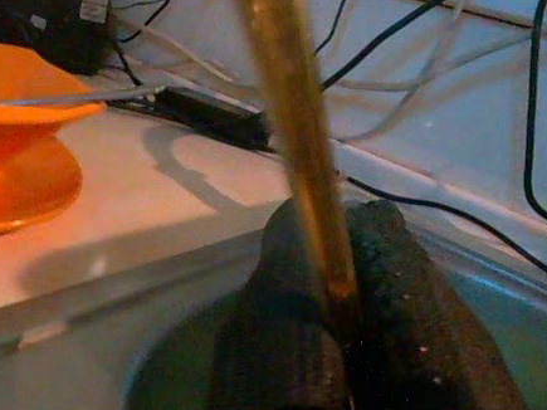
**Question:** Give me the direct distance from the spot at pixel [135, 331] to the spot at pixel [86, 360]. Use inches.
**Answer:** around 1.2 inches

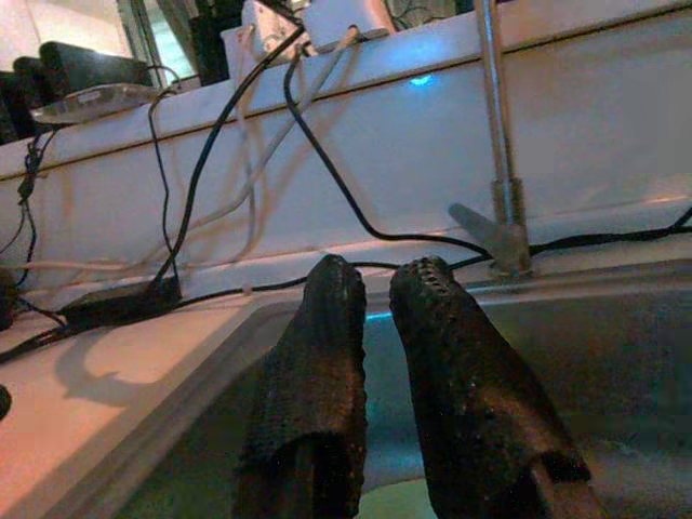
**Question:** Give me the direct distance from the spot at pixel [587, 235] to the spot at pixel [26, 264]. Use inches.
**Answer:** around 27.3 inches

